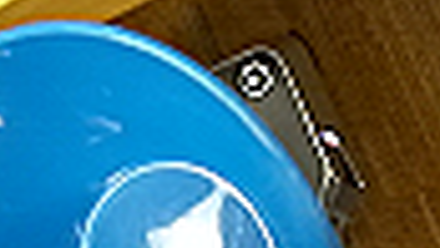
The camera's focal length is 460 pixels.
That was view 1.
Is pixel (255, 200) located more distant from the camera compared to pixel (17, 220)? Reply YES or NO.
NO

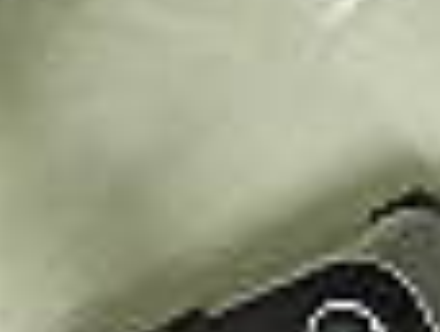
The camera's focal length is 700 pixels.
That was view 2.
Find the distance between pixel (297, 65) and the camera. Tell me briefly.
Approximately 0.768 m.

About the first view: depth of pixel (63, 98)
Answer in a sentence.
Pixel (63, 98) sits about 0.163 m away.

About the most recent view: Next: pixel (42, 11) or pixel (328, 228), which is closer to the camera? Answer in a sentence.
It's pixel (328, 228).

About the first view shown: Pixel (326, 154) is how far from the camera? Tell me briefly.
Somewhere near 0.761 m.

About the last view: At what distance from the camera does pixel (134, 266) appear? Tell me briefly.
Maybe 0.876 m.

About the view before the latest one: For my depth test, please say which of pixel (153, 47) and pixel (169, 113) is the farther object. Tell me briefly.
Pixel (169, 113), by depth.

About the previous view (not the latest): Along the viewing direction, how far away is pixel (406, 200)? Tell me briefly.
Approximately 0.980 m.

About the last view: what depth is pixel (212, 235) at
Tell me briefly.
Depth: 0.819 m.

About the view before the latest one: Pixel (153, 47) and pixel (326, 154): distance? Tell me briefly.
Around 0.663 m.

